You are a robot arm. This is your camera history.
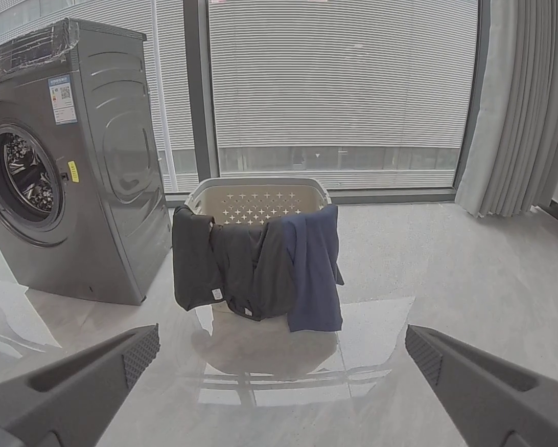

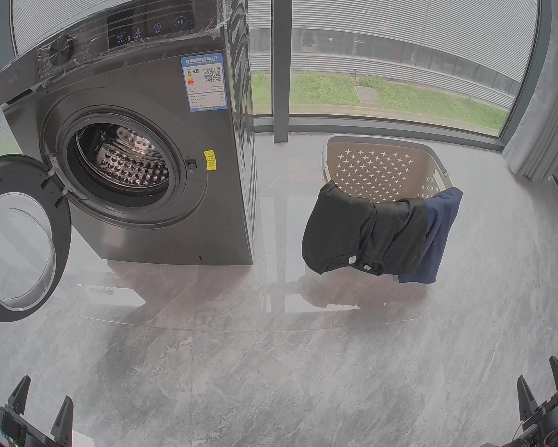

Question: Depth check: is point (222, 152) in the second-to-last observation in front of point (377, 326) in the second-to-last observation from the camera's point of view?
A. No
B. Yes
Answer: A. No

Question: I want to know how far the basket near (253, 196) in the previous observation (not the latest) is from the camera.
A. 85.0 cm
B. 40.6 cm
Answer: A. 85.0 cm

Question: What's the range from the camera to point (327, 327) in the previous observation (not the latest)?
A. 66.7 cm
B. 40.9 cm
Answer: A. 66.7 cm

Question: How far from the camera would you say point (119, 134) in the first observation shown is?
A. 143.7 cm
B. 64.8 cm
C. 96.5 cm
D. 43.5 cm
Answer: B. 64.8 cm

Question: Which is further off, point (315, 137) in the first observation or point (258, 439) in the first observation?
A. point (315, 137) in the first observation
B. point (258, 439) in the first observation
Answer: A. point (315, 137) in the first observation

